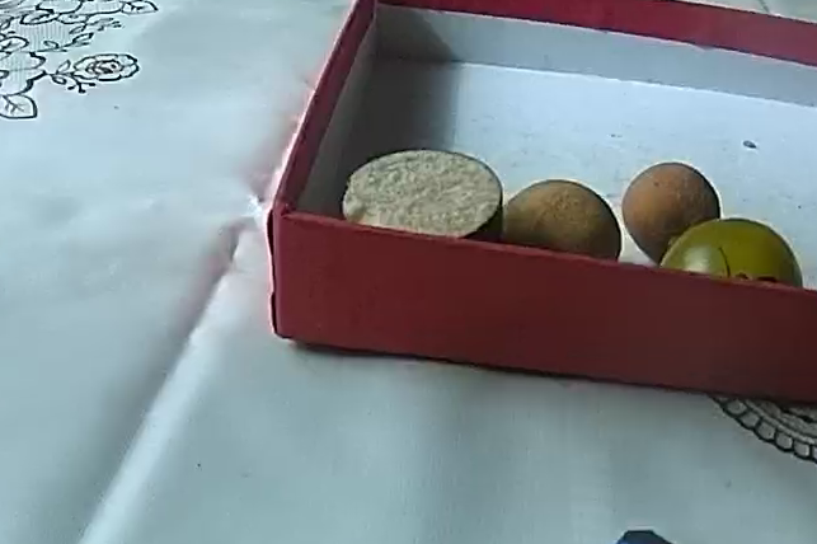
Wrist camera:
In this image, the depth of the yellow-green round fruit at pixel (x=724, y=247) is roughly 7.6in.
